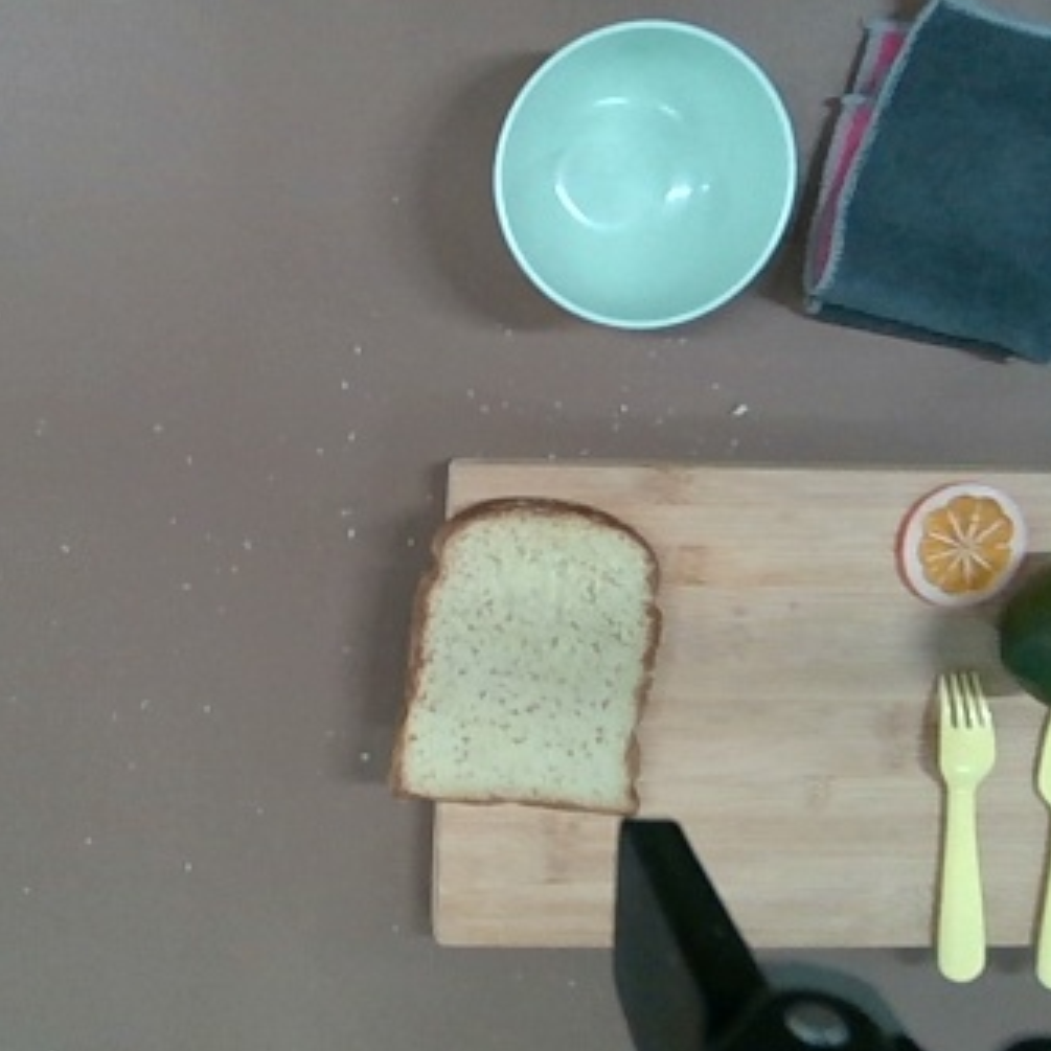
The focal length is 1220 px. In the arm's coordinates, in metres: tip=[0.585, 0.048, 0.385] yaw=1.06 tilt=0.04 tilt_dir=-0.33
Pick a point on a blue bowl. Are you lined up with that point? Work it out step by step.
Blue bowl: pixel (644, 155)
Going straight down, the gripper lands at: (311, 406)
Error right in the picture: about 0.143 m
Error up in the picture: about 0.109 m
Picture right, in the arm's axes = (cos(yaw), sin(yaw)) = (cos(1.06), sin(1.06)) = (0.489, 0.872)
Picture up, in the arm's axes = (-sin(yaw), cos(yaw)) = (-0.872, 0.489)
Move = error right * picture right + error up * picture up = 0.143 * (0.489, 0.872) + 0.109 * (-0.872, 0.489) = (-0.025, 0.178) m
Goal = tip + move = (0.585, 0.048) + (-0.025, 0.178) = (0.560, 0.226) m
Distance to move = sqrt((-0.025)^2 + 0.178^2) = 0.180 m
Lined up (within 0.02 m)? 0.180 >= 0.02, so no
